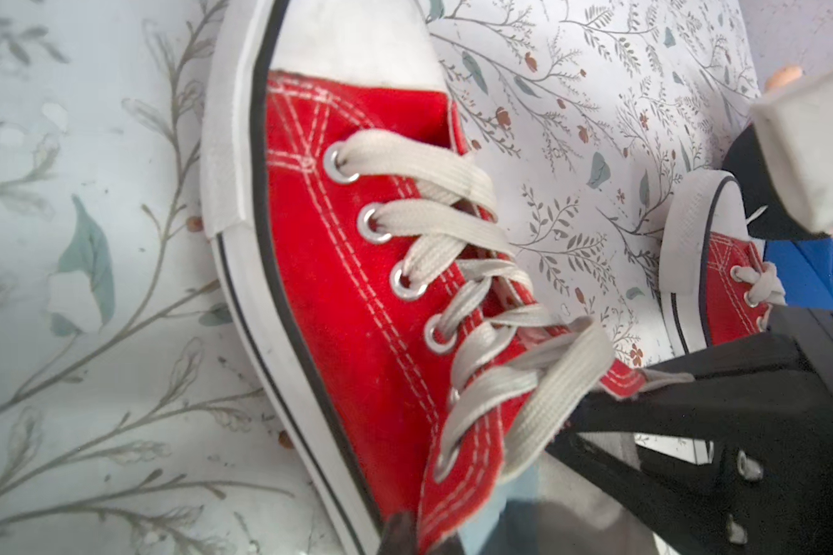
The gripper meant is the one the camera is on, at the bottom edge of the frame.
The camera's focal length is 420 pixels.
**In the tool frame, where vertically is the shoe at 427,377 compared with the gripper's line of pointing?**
0.5 inches up

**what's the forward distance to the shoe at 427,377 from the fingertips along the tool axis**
1.4 inches

